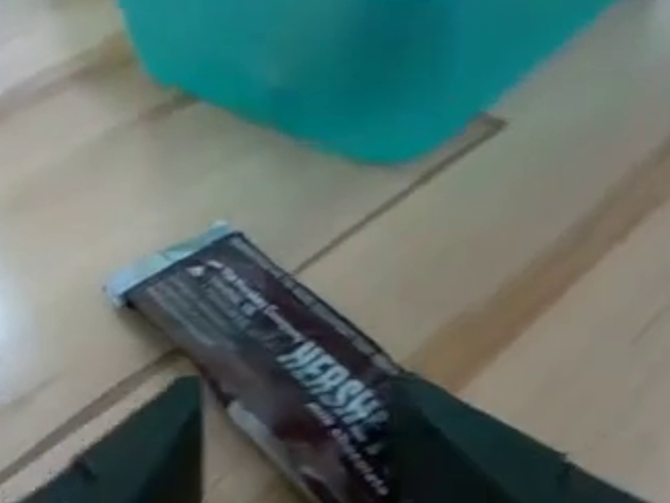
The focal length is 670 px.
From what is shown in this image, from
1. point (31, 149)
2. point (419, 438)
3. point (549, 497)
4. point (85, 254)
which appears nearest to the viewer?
point (549, 497)

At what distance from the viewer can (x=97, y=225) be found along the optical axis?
0.134 meters

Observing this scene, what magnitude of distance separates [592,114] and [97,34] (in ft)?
0.452

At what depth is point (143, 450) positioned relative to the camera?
2.91 inches

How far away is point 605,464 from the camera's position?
93mm

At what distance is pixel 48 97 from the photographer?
17.1cm

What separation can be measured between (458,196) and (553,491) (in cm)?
7.4

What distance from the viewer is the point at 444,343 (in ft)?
0.361

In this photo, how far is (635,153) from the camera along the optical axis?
0.143 m

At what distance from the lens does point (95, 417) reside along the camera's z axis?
3.91 inches

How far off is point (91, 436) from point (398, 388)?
4.7 cm

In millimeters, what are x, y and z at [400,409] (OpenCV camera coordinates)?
(9, 24, 101)

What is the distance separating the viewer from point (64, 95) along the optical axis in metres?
0.172

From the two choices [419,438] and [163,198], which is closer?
[419,438]

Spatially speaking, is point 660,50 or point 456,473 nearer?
point 456,473

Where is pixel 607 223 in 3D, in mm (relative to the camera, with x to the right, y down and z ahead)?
(48, -5, 129)

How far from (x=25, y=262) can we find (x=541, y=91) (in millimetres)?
119
